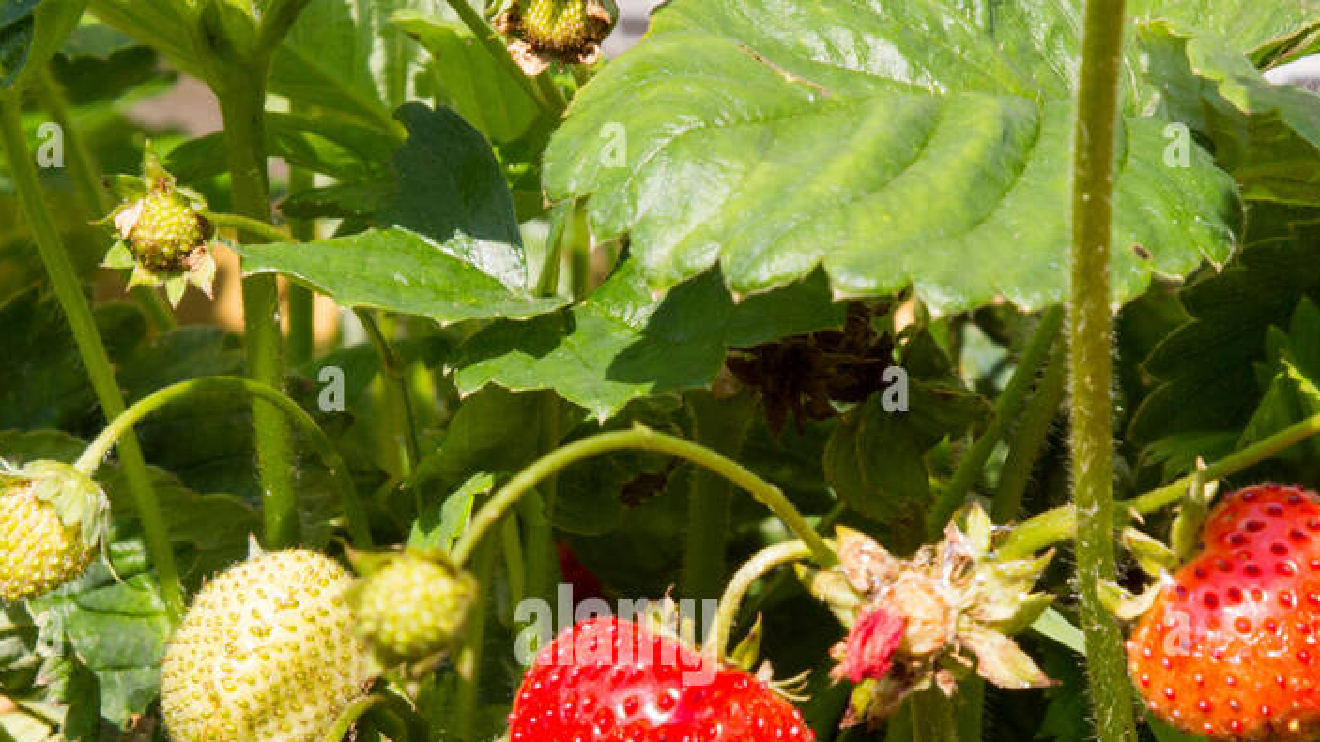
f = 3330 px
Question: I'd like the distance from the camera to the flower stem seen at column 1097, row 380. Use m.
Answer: Close to 0.310 m.

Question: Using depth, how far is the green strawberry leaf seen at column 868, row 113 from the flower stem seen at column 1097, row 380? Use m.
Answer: The distance is about 0.038 m.

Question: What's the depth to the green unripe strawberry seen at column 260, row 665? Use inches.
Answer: Around 13.6 in.

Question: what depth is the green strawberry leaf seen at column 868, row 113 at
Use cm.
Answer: Approximately 32.6 cm.

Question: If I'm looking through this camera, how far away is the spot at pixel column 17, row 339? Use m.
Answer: About 0.431 m.

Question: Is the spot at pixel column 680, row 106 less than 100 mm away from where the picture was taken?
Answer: no

